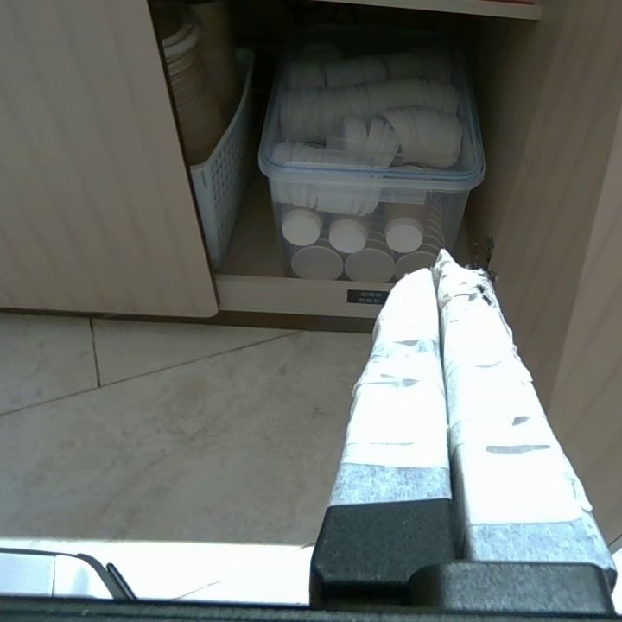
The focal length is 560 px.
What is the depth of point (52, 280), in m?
0.811
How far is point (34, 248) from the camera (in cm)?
76.0
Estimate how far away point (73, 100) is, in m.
0.592
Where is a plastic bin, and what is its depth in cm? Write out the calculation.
Location: (371, 154)
Edge pixels: (259, 148), (483, 161)
Size in the image = √((483 - 259)² + (161 - 148)²) = 224 px
Physical size ≈ 30.2 cm
Depth = focal length · physical size / size in the image = 560 · 30.2 / 224 = 75.5 cm
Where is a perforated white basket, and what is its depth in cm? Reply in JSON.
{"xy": [221, 174], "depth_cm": 81.5}
